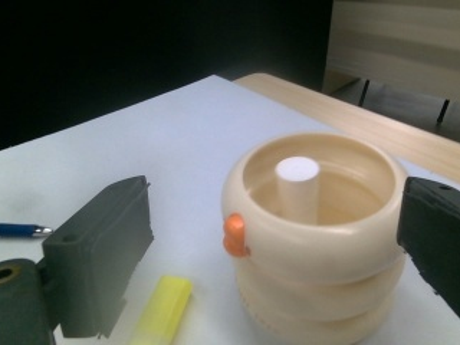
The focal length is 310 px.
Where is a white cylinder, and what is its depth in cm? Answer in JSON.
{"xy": [296, 184], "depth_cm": 17.3}
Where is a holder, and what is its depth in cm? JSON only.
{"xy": [314, 230], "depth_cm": 13.6}
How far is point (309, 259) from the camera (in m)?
0.136
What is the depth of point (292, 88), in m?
0.539
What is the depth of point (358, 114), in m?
0.446
